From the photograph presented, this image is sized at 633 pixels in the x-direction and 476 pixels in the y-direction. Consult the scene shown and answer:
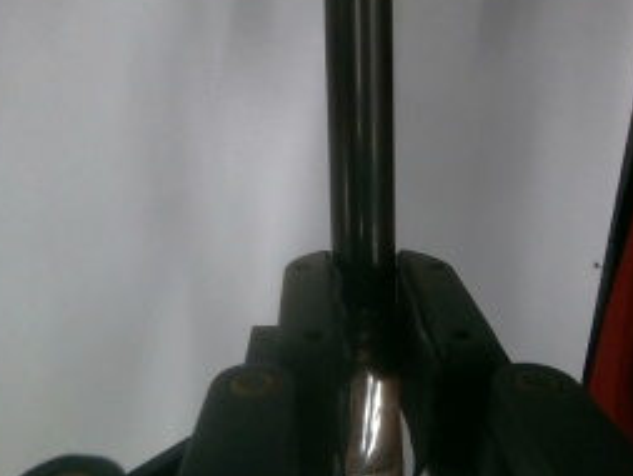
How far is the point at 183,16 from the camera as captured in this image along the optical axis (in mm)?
157

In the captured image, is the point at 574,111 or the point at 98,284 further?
the point at 574,111

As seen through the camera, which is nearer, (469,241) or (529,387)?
(529,387)

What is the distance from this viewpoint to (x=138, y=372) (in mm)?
148

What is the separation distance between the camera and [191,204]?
0.503 feet

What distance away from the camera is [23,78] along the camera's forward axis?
149 mm

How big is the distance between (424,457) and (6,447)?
120mm

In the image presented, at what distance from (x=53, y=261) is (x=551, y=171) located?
0.15m

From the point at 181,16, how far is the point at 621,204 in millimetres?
193

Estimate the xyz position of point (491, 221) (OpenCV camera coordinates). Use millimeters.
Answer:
(53, -5, 166)

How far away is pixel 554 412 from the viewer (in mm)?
64

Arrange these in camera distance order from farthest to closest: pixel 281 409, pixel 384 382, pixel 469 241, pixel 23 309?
1. pixel 469 241
2. pixel 23 309
3. pixel 384 382
4. pixel 281 409

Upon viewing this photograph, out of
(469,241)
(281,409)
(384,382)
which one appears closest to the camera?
(281,409)

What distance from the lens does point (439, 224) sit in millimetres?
164

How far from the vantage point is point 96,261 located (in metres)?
0.15

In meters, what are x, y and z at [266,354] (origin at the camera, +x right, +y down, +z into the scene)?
(-0.008, 0.018, 0.082)

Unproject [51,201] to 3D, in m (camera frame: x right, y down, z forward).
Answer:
(-0.072, -0.010, 0.148)

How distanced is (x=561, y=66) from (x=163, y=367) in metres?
0.15

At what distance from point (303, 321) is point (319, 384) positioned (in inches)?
0.47

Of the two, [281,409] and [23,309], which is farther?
[23,309]

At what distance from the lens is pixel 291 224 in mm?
157

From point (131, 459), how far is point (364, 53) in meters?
0.12

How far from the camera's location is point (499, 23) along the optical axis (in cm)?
17.2
